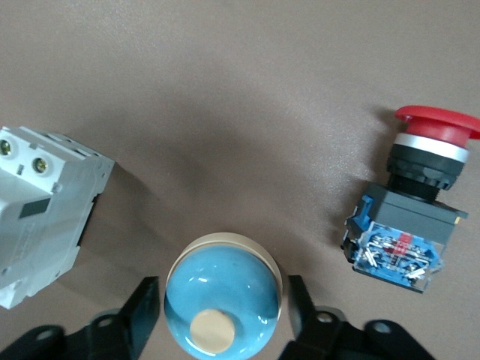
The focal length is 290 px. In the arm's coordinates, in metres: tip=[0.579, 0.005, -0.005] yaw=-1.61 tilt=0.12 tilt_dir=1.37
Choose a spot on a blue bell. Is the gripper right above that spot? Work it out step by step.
Blue bell: at (222, 304)
Going straight down, the gripper lands at: (222, 286)
Offset right in the image ≈ 0.006 m
Offset up in the image ≈ 0.009 m, after correcting for the viewing angle (in raw pixels, the point is below the landing spot)
Image right, in the arm's axes = (cos(yaw), sin(yaw)) = (cos(-1.61), sin(-1.61)) = (-0.039, -0.999)
Image up, in the arm's axes = (-sin(yaw), cos(yaw)) = (0.999, -0.039)
Move = offset right · image right + offset up · image up = 0.006 · (-0.039, -0.999) + 0.009 · (0.999, -0.039) = (0.009, -0.006) m
Goal = tip + move = (0.579, 0.005) + (0.009, -0.006) = (0.588, -0.001) m
Distance to move = √(0.009² + (-0.006)²) = 0.011 m
Lined up (within 0.02 m)? 0.011 < 0.02, so yes
